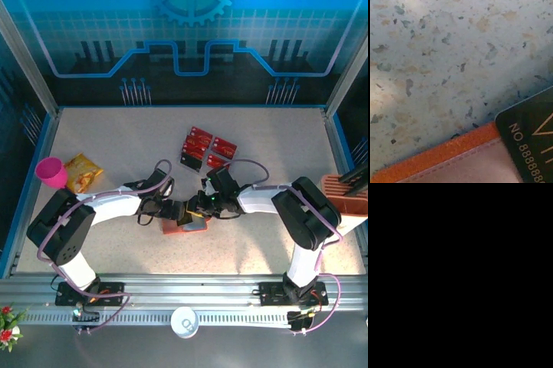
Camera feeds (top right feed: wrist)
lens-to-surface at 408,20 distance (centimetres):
8.7
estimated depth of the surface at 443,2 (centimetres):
8.9
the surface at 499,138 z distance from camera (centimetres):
9.4
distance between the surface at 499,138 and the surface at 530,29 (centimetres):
3.5
